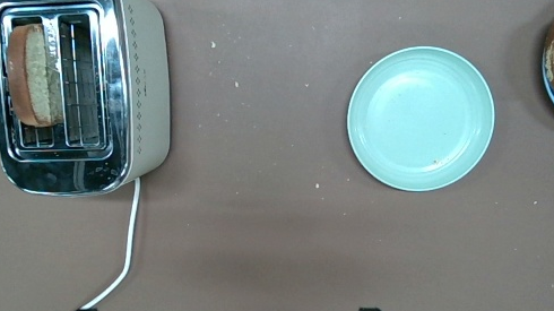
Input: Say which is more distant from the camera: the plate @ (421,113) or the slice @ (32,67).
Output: plate
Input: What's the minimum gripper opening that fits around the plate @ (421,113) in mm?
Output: 198
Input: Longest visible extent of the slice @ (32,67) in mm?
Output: 100
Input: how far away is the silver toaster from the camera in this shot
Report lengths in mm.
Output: 452
